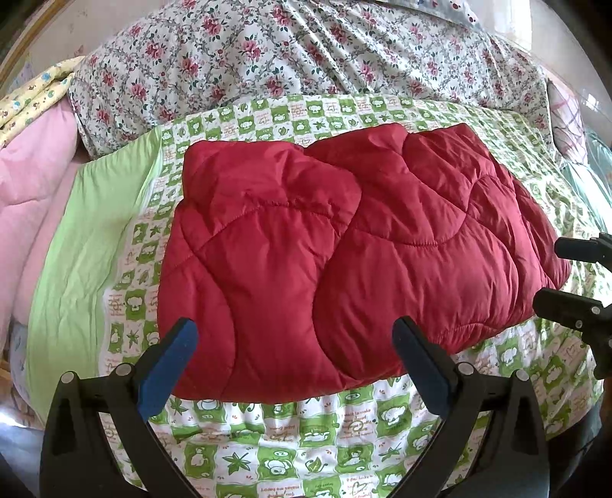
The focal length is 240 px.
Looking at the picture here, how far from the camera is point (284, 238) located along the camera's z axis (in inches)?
7.69

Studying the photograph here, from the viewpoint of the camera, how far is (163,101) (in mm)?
426

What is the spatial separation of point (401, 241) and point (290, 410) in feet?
0.638

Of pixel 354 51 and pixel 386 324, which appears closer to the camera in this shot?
pixel 386 324

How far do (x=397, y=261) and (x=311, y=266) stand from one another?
0.221 feet

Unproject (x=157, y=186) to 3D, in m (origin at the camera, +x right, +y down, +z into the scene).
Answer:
(-0.299, -0.139, 0.439)

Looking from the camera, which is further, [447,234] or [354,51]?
[354,51]

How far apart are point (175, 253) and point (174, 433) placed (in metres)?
0.206

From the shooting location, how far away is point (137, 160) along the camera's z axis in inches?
18.70

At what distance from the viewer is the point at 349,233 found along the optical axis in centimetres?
19.3

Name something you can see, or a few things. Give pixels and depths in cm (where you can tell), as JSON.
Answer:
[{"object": "green-and-white checked bedspread", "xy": [306, 433], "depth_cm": 18.4}, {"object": "floral sheet", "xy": [306, 50], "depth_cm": 38.9}, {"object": "plain green strip", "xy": [88, 238]}, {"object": "red quilted padded garment", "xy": [344, 253], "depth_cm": 18.5}]

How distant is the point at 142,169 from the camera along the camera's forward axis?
472 millimetres

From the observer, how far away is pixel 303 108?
0.470m

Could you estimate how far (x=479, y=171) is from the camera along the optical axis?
0.215 metres

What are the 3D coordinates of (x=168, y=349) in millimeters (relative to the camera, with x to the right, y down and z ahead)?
(-50, 39, 79)

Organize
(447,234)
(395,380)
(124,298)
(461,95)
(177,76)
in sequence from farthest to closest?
(461,95), (177,76), (124,298), (395,380), (447,234)

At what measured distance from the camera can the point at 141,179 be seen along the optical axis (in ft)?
1.508

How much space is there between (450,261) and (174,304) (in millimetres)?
235
